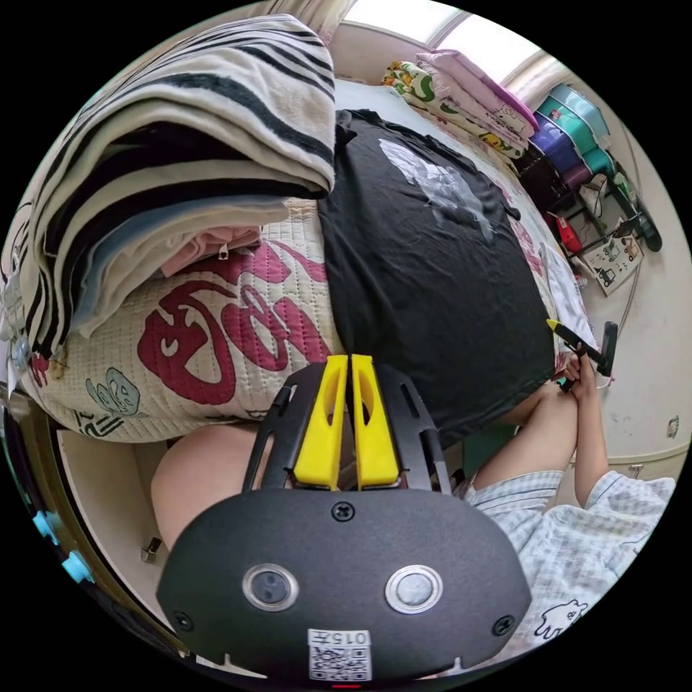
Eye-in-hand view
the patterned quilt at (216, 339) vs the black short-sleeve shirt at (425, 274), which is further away black short-sleeve shirt
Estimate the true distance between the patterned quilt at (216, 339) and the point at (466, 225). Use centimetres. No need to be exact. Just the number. 48
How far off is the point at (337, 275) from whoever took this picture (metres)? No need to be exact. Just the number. 0.23
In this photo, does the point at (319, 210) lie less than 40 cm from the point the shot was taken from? Yes
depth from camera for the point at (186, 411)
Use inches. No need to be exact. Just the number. 7
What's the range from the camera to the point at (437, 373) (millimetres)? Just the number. 245
